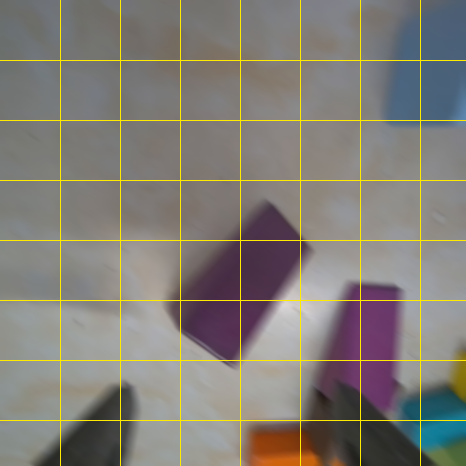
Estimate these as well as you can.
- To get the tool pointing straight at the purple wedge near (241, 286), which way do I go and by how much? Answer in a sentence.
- In its own frame, the gripper should go toward the purple wedge near (241, 286) by 6mm to the right and 29mm up.
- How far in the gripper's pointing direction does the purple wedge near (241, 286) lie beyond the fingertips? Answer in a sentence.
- Depth-wise, along the approach, the purple wedge near (241, 286) lies in front of the fingers by 22mm.
